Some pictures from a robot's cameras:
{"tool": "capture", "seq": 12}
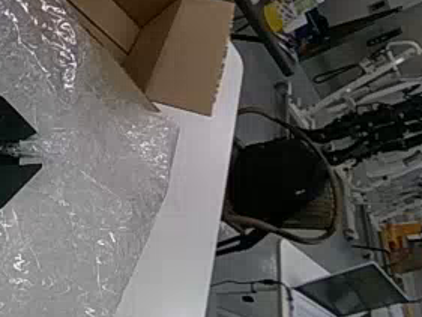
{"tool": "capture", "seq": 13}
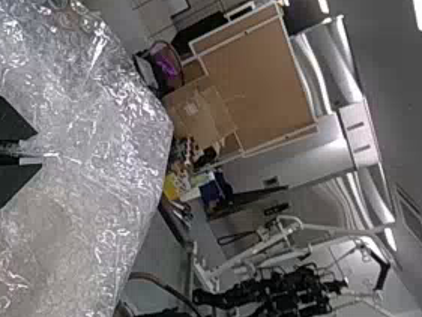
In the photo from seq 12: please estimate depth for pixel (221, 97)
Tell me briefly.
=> 712 millimetres.
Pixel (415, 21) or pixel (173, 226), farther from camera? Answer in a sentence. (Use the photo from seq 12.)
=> Pixel (415, 21) sits farther back.
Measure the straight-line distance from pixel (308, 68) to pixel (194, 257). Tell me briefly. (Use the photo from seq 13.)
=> 2570 millimetres
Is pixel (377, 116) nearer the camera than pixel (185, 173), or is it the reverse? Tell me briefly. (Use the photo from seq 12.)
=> pixel (185, 173)
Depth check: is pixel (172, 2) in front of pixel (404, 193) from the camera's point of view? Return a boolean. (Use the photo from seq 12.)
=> true
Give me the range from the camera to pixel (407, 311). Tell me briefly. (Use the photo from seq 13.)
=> Roughly 5787 millimetres.
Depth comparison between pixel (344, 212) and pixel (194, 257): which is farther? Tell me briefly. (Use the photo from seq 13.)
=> Probably pixel (344, 212).
